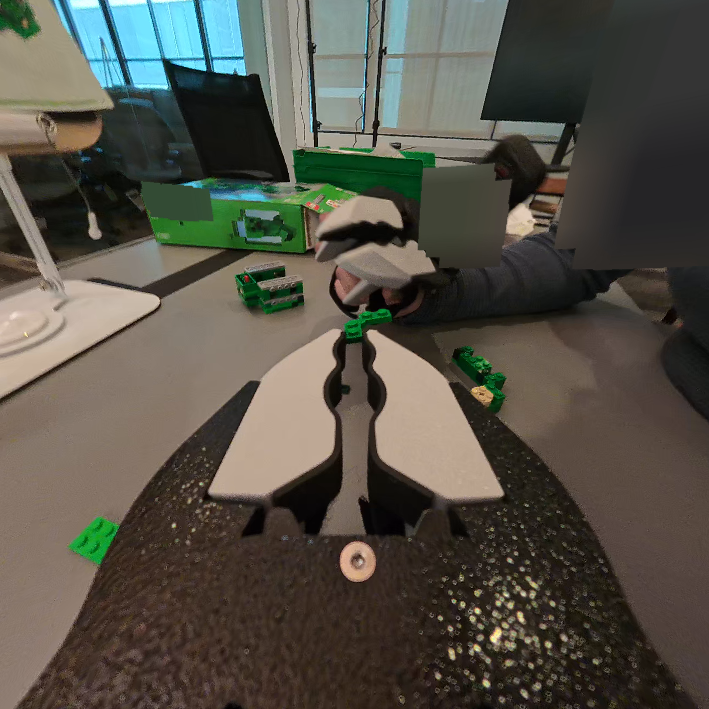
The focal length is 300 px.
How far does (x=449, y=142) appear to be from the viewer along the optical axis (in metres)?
3.496

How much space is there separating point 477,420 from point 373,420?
2.9cm

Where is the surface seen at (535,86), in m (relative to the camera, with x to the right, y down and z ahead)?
(1.260, -1.861, 2.069)

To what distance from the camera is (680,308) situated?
0.264 m

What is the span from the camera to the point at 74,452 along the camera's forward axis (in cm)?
19.5

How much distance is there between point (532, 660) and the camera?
0.131ft

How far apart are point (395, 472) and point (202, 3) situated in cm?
562.1

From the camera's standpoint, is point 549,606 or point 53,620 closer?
point 549,606

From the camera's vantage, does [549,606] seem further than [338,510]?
No

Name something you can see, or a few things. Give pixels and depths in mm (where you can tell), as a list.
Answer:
- green set box (234, 222): 479 mm
- grey table (161, 391): 240 mm
- tan round stud (482, 396)

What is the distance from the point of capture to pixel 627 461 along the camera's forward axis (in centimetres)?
20.3

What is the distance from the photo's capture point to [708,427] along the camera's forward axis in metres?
0.230

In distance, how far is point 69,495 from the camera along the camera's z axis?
17.3 cm

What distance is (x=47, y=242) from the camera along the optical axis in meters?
2.269

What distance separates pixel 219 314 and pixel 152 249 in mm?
278

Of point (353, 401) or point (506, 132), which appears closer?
point (353, 401)

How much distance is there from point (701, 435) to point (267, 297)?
15.52 inches

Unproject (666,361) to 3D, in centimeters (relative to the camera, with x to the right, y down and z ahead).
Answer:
(30.6, 0.7, 29.2)
